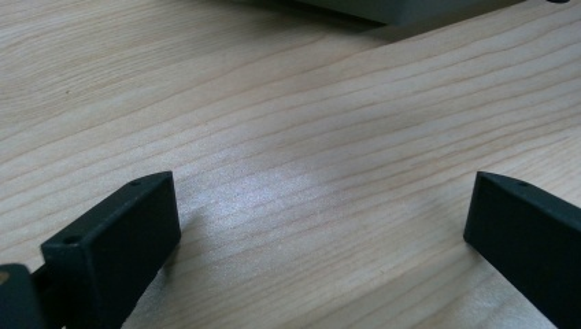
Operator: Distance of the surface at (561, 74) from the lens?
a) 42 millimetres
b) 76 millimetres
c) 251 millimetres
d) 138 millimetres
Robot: d
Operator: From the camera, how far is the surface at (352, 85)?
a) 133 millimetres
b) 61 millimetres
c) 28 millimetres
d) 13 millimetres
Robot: a
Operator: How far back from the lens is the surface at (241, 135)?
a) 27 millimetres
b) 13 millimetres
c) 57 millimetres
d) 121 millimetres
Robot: d
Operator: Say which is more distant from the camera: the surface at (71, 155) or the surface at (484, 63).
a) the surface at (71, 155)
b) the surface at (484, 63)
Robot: b
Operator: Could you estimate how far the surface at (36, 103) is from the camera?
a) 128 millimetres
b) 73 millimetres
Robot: a
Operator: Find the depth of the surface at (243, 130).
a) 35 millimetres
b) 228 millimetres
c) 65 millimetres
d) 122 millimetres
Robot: d
